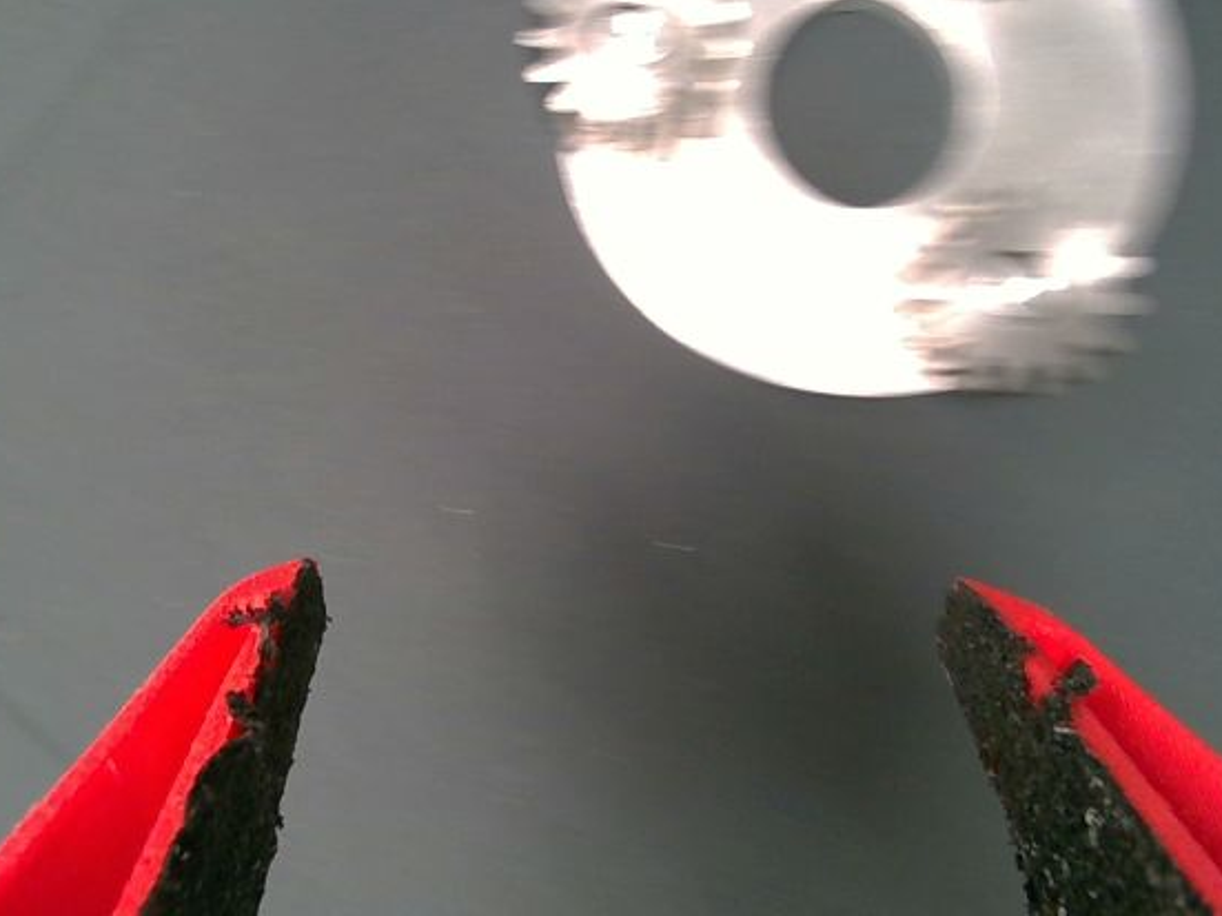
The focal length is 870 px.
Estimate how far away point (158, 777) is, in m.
0.07
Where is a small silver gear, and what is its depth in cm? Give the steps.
Pixel: (639, 38)
Opposite edges: (526, 47), (752, 47)
Size in the image = 752 − 526 = 226 px
True size ≈ 5.5 cm
Distance = focal length × true size ÷ size in the image = 870 × 5.5 ÷ 226 = 21.2 cm
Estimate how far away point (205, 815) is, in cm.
6.6
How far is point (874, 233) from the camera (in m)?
0.20
